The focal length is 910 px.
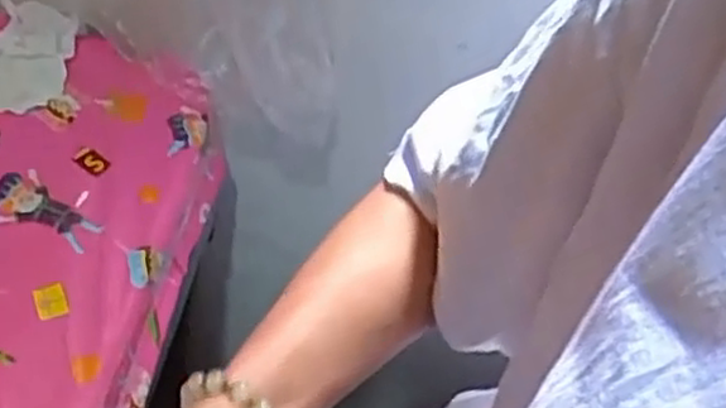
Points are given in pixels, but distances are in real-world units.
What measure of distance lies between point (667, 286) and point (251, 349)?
0.174 metres

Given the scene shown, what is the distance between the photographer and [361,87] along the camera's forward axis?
1.926 ft

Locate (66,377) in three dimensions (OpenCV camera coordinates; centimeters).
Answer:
(-15.9, 9.2, 46.4)

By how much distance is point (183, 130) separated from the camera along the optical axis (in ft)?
1.913

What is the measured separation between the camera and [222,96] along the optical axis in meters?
0.595

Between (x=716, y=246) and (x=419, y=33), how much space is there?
35.6 centimetres

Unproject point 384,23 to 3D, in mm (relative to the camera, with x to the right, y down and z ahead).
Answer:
(10, -108, 570)

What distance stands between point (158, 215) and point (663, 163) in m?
0.335

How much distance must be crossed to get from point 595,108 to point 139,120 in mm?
351

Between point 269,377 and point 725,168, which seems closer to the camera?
point 725,168

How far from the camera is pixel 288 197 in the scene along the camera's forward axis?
0.750 m

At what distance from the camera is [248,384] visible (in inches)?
13.95

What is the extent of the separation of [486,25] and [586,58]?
263 mm

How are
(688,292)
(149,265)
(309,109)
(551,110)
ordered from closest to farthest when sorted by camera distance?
(688,292)
(551,110)
(149,265)
(309,109)

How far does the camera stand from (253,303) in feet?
2.720

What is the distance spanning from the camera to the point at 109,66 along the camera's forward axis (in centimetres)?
60.3

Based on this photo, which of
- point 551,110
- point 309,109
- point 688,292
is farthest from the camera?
point 309,109

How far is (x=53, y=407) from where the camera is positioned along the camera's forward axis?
45.1 centimetres

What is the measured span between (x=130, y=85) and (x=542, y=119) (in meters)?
0.339

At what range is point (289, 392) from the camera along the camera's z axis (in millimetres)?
369

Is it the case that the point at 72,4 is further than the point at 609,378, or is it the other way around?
the point at 72,4

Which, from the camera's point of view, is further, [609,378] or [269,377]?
[269,377]

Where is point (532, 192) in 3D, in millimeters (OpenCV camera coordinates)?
(61, -3, 357)
